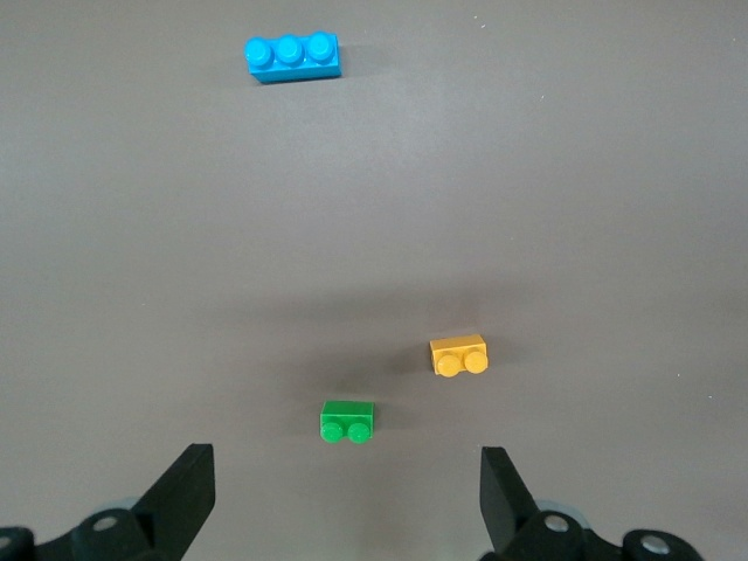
(1) If a spotlight sweeping sideways lit the blue brick located at (292, 57) first and then the yellow block located at (456, 355), which way was it moving, right or left?
Solution: right
(2) To touch the yellow block located at (456, 355) and then the blue brick located at (292, 57), should the gripper travel to the right or left?
Solution: left
(3) With a gradient filter shading the lower part of the frame, which of the green brick located at (348, 420) or the blue brick located at (292, 57) receives heavier shading?
Solution: the green brick
